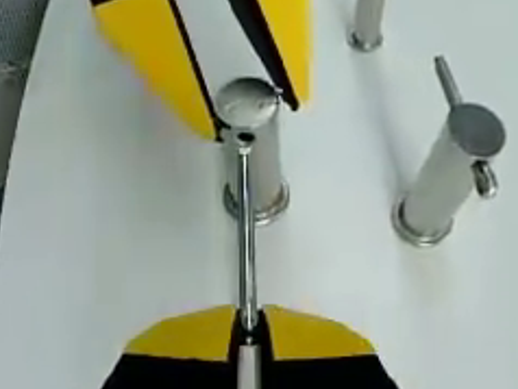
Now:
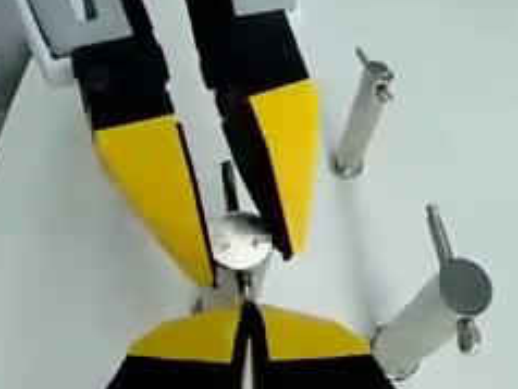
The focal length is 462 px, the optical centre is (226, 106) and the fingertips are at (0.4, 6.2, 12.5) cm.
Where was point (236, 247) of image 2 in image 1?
[242, 109]
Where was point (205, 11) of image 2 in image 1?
out of view
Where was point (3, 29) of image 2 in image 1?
out of view
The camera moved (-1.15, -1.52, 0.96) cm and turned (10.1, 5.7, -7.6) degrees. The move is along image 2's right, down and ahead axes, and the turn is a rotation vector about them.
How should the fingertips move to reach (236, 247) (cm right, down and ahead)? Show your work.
In image 1: (242, 109)
Lens distortion: too large to triangulate
Estimated depth ≈ 12.1 cm
Right of the camera = (x - centre x) * depth / focal length = (236 - 226) * 12.1 / 462 = 0.3 cm
Down from the camera = (y - centre y) * depth / focal length = (247 - 106) * 12.1 / 462 = 3.7 cm
From the fingertips = (right, down, depth) - fingertips = (0.3, 3.7, 12.1) - (0.4, 6.2, 12.5) = (-0.1, -2.5, -0.4) cm
Would the fingertips close on that exact spot? no
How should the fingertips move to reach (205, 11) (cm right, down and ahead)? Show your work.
In image 1: out of view, so can't triangulate
Estimated depth ≈ 13.7 cm
Right of the camera = (x - centre x) * depth / focal length = (205 - 226) * 13.7 / 462 = -0.6 cm
Down from the camera = (y - centre y) * depth / focal length = (11 - 106) * 13.7 / 462 = -2.8 cm
From the fingertips = (right, down, depth) - fingertips = (-0.6, -2.8, 13.7) - (0.4, 6.2, 12.5) = (-1.0, -9.0, 1.2) cm
Would the fingertips close on that exact spot? no
